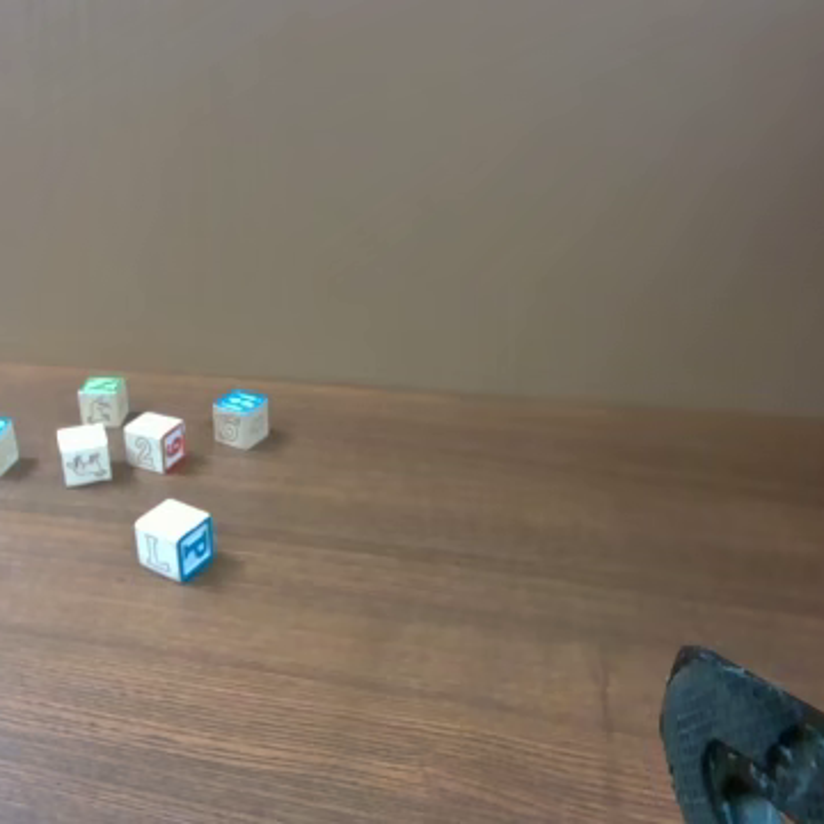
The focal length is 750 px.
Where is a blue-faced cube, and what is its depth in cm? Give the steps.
Position in the image: (172, 527)
Opposite edges: (135, 524), (212, 554)
Size in pixels = sqrt((212 - 135)^2 + (554 - 524)^2) = 83 px
Actual size ≈ 4.5 cm
Depth = focal length * actual size / size in pixels = 750 * 4.5 / 83 = 40.7 cm
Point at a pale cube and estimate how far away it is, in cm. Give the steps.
Position in the image: (159, 431)
Opposite edges: (127, 442), (184, 442)
Size in pixels = 184 - 127 = 57 px
Actual size ≈ 3.9 cm
Depth = focal length * actual size / size in pixels = 750 * 3.9 / 57 = 51.3 cm
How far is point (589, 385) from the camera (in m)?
0.611
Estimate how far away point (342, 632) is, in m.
0.369
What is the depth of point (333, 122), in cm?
55.8
